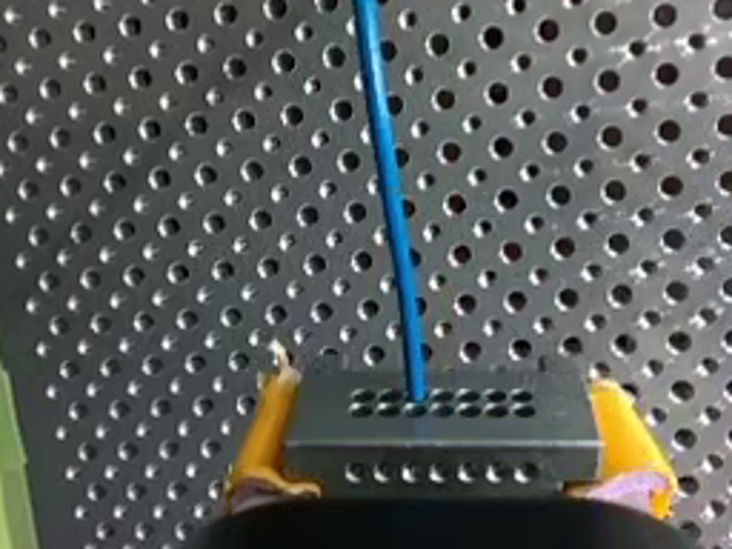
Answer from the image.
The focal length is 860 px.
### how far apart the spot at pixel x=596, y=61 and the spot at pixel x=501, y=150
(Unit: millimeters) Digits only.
51

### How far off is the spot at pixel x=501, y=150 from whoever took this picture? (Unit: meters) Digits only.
0.334

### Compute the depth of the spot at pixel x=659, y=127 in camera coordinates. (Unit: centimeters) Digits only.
30.2

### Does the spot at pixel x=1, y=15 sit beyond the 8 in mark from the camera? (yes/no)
yes

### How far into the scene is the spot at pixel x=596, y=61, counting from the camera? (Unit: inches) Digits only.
11.9

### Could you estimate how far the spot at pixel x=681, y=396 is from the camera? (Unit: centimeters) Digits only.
33.6

